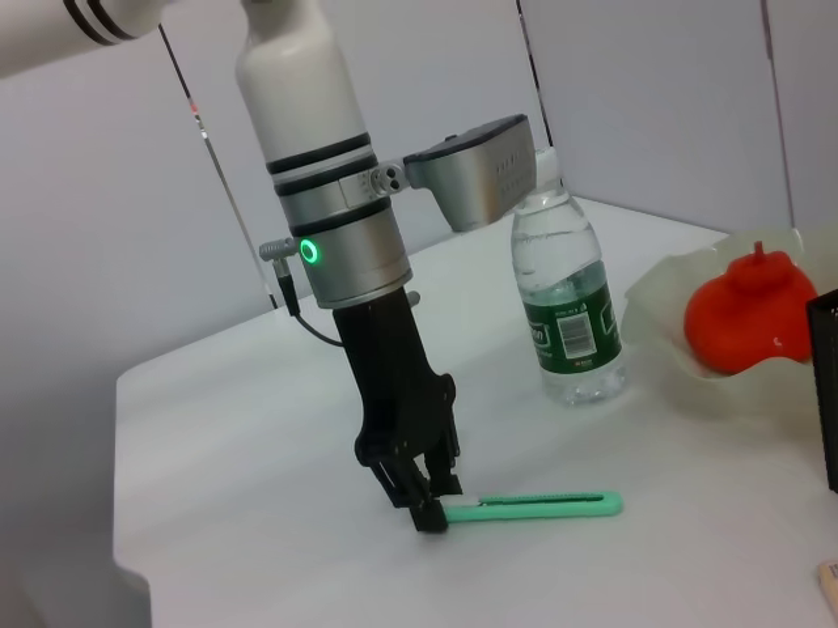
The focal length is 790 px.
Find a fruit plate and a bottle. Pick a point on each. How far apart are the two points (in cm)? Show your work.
Fruit plate: at (778, 385), depth ≈ 45.7 cm
Bottle: at (557, 254), depth ≈ 52.0 cm
Difference in the image plane ≈ 14.1 cm
Depth difference = 52.0 - 45.7 = 6.3 cm
Total distance = √(difference in the image plane² + depth difference²) = √(14.1² + 6.3²) = 15.4 cm
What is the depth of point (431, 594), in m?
0.434
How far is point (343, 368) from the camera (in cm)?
74.6
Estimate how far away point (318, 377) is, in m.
0.745
